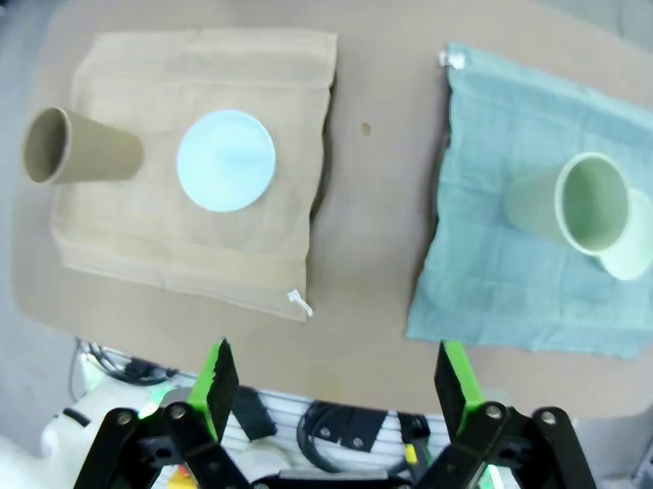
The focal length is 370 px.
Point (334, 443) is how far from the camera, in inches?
Roughly 24.6 inches from the viewpoint.
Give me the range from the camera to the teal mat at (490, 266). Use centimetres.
42.3 centimetres, roughly.
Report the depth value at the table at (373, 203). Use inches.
Approximately 17.3 inches.
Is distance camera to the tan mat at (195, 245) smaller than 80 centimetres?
yes
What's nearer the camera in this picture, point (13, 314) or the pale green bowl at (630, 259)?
The pale green bowl at (630, 259), it seems.
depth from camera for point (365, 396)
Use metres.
Point (365, 396) sits about 0.469 metres away.
